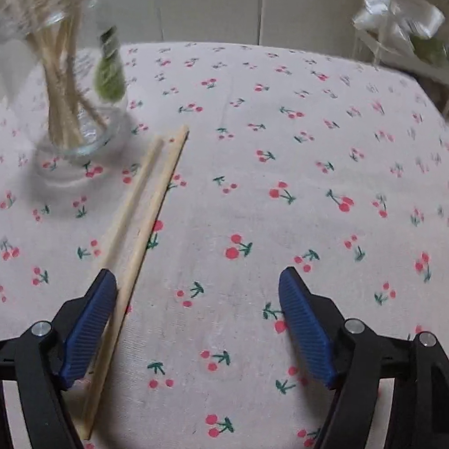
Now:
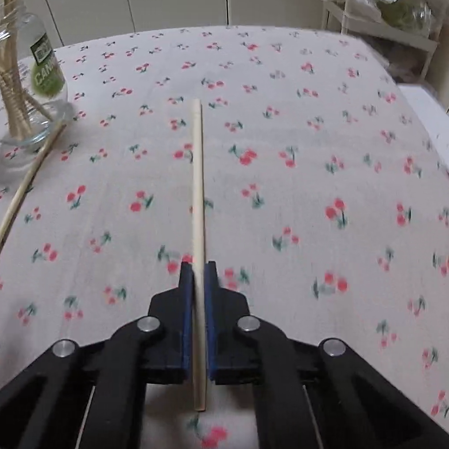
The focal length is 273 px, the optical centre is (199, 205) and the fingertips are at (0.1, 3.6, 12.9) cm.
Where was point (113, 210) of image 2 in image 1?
[203, 255]
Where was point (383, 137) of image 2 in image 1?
out of view
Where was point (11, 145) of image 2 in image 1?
[50, 153]
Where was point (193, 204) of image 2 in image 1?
[298, 254]
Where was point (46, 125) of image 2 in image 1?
[97, 134]
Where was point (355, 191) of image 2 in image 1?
[435, 243]
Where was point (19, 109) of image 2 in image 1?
[69, 110]
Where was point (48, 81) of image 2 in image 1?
[114, 82]
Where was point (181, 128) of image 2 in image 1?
[270, 161]
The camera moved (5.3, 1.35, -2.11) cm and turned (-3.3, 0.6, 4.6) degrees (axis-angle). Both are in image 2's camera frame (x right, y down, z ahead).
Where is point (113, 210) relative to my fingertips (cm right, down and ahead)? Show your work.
Match in image 1: (203, 255)
Lens distortion: small
Corrected for the turn = (203, 255) rotated by (3.3, -0.6, -4.6) degrees = (203, 239)
Disparity in x = 203 - 113 = 90 px
Pixels from centre = 203 - 199 = 4 px
Depth = (focal length × move right - pixels from centre × move ahead) / disparity = (273 × 5.3 - 4 × (-2.11)) / 90 = (1446.9 - (-8.44)) / 90 = 1455.34 / 90 = 16.2 cm
Right of the camera ≈ -5.3 cm
Down from the camera ≈ 0.4 cm
From the fingertips = (right, down, depth) - fingertips = (-5.3, 0.4, 16.2) - (0.1, 3.6, 12.9) = (-5.4, -3.2, 3.3) cm
If I closed now, would that point be between the fingertips? no
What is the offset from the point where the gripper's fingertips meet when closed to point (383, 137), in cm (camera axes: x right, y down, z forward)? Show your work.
Match in image 1: out of view, so can't triangulate
Depth by eye ≈ 16.4 cm
Right of the camera ≈ 13.7 cm
Down from the camera ≈ -5.1 cm
From the fingertips = (right, down, depth) - fingertips = (13.7, -5.1, 16.4) - (0.1, 3.6, 12.9) = (13.6, -8.7, 3.5) cm
If I closed now, would that point be between the fingertips? no
